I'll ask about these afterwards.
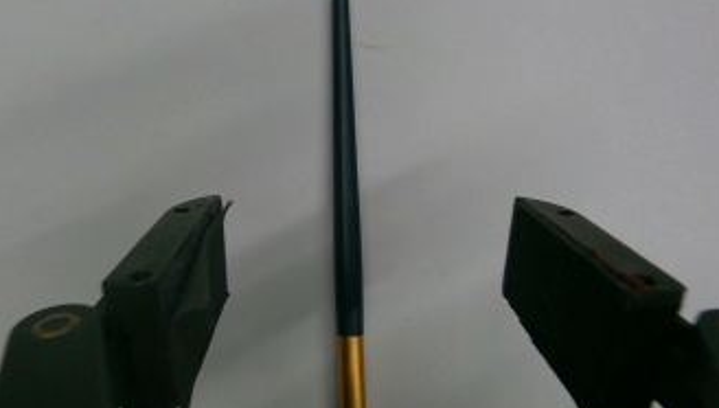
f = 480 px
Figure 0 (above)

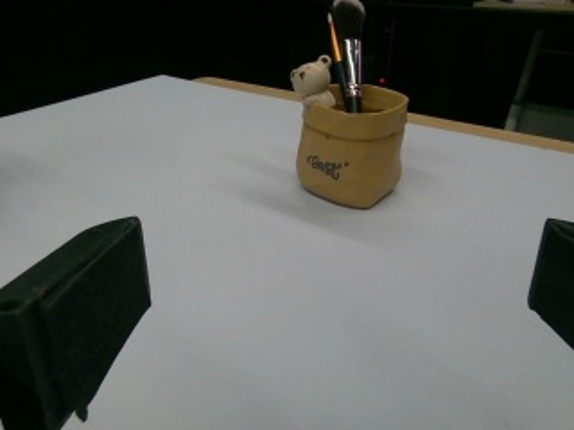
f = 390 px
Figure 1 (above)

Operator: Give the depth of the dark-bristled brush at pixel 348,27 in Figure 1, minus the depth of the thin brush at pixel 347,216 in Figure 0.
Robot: 16.1 cm.
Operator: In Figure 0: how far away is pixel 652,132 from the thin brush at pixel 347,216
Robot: 10.6 cm.
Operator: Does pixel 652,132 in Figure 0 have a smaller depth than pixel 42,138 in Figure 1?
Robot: Yes.
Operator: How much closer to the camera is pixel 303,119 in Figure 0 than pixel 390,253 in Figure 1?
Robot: 10.9 cm.
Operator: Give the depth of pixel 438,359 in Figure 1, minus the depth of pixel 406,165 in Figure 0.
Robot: 3.6 cm.
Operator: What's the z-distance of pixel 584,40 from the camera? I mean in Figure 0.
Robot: 16.5 cm.
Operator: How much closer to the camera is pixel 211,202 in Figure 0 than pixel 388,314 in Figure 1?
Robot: 11.6 cm.
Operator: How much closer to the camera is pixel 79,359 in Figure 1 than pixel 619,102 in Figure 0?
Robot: 9.8 cm.
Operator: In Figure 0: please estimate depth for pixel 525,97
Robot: 15.8 cm.
